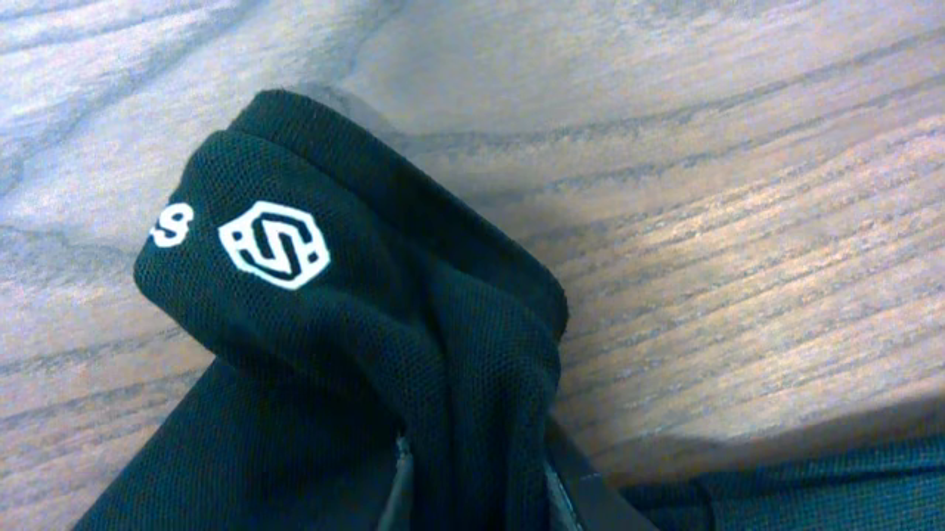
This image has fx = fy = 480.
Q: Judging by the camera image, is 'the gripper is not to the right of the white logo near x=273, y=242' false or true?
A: false
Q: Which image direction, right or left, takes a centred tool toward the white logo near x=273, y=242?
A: left
